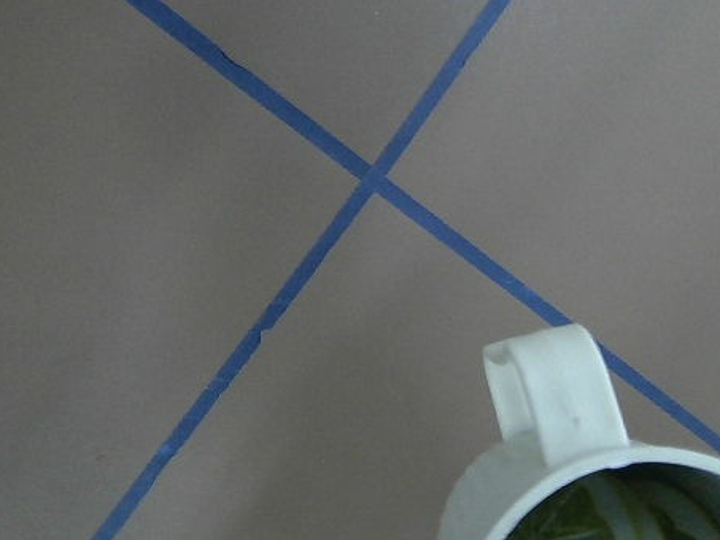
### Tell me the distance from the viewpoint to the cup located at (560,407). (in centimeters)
~17.2 cm.

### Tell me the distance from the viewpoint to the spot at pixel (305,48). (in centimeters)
~37.1 cm.

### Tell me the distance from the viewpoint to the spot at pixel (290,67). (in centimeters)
~37.1 cm.

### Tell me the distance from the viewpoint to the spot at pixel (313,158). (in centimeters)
~38.7 cm.

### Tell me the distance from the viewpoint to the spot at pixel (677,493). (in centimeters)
~21.3 cm.

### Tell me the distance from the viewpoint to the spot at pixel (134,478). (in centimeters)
~40.7 cm.

